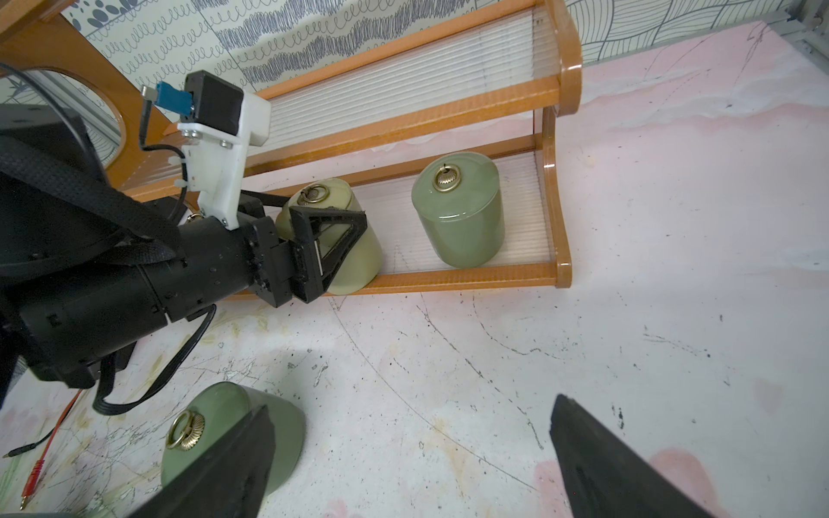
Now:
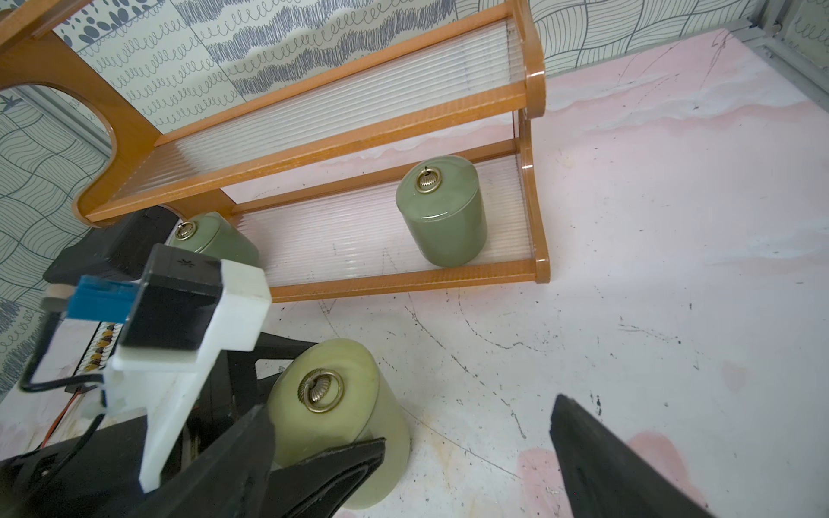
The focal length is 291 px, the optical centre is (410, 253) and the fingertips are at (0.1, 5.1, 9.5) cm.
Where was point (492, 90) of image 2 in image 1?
[521, 84]
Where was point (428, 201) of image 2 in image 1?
[445, 200]
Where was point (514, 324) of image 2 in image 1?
[532, 329]
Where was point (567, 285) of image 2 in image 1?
[588, 291]
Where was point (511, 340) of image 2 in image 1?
[528, 346]
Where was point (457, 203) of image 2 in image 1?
[477, 203]
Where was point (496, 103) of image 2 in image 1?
[526, 98]
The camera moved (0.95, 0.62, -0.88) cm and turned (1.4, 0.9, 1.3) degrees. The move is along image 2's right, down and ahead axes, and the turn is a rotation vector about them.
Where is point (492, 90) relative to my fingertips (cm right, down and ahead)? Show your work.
Match in image 1: (521, 84)
Lens distortion: small
Corrected for the turn = (521, 84) rotated by (-1.4, -0.9, -1.3) degrees = (511, 92)
Parallax in x = 511 - 492 = 19 px
Pixels from centre = 511 - 410 = 101 px
Depth = (focal length · move right - pixels from centre · move ahead) / parallax = (291 · 0.95 - 101 · (-0.88)) / 19 = (276.45 - (-88.88)) / 19 = 365.33 / 19 = 19.2 cm
Right of the camera ≈ 5.5 cm
Down from the camera ≈ -10.0 cm
From the fingertips = (right, down, depth) - fingertips = (5.5, -10.0, 19.2) - (0.1, 5.1, 9.5) = (5.4, -15.1, 9.7) cm
Would the fingertips close on that exact spot? no
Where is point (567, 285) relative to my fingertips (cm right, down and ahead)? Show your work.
Match in image 1: (588, 291)
Lens distortion: small
Corrected for the turn = (588, 291) rotated by (-1.4, -0.9, -1.3) degrees = (583, 294)
Parallax in x = 583 - 567 = 16 px
Pixels from centre = 583 - 410 = 173 px
Depth = (focal length · move right - pixels from centre · move ahead) / parallax = (291 · 0.95 - 173 · (-0.88)) / 16 = (276.45 - (-152.24)) / 16 = 428.69 / 16 = 26.8 cm
Right of the camera ≈ 14.6 cm
Down from the camera ≈ 2.8 cm
From the fingertips = (right, down, depth) - fingertips = (14.6, 2.8, 26.8) - (0.1, 5.1, 9.5) = (14.5, -2.3, 17.3) cm
Would the fingertips close on that exact spot? no
